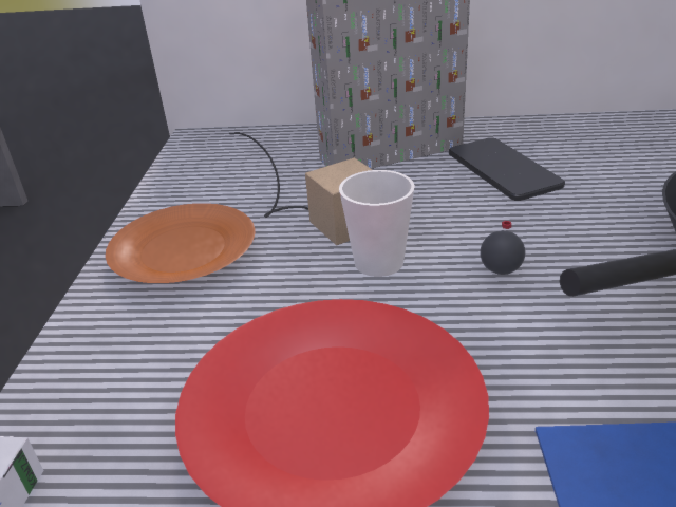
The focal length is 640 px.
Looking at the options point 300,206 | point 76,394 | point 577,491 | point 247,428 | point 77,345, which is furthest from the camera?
point 300,206

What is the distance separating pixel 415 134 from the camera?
84.0 centimetres

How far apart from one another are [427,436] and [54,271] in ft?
5.363

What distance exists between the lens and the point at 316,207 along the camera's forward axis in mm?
706

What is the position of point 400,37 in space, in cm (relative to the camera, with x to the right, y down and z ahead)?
(7.5, -25.7, 76.4)

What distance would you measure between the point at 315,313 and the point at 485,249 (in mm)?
176

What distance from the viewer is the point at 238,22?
908 millimetres

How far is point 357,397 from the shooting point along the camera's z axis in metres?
0.501

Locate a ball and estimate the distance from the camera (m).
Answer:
(502, 252), 0.604 m

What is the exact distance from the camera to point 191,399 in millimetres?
495

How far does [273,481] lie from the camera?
0.437 meters

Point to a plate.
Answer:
[333,410]

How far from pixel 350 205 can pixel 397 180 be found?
0.067 m

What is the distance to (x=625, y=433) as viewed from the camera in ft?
1.499

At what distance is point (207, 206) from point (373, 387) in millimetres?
344

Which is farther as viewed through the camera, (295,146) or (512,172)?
(295,146)

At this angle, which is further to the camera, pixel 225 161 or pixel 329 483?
pixel 225 161

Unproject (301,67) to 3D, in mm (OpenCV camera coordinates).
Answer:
(-53, -273, 938)

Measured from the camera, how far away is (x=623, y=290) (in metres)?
0.597
